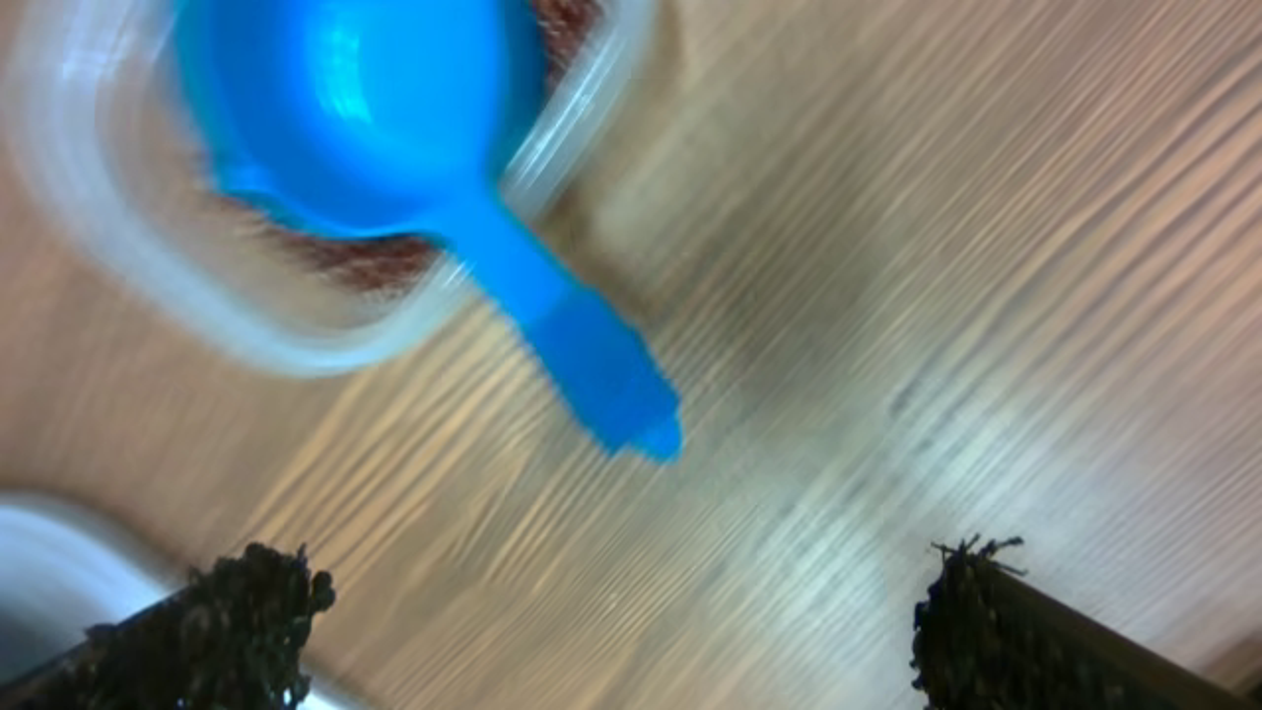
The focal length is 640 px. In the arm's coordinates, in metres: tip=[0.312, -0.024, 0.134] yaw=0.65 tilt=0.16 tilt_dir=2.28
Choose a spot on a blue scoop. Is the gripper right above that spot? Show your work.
Blue scoop: pixel (365, 99)
Where the gripper would land: (629, 405)
Error right in the picture: about -0.085 m
Error up in the picture: about 0.082 m
Picture right, in the arm's axes = (cos(yaw), sin(yaw)) = (cos(0.65), sin(0.65)) = (0.796, 0.605)
Picture up, in the arm's axes = (-sin(yaw), cos(yaw)) = (-0.605, 0.796)
Move = error right * picture right + error up * picture up = -0.085 * (0.796, 0.605) + 0.082 * (-0.605, 0.796) = (-0.117, 0.014) m
New position = tip + move = (0.312, -0.024) + (-0.117, 0.014) = (0.195, -0.010) m
Distance to move = sqrt((-0.117)^2 + 0.014^2) = 0.118 m
Lined up (within 0.02 m)? 0.118 >= 0.02, so no
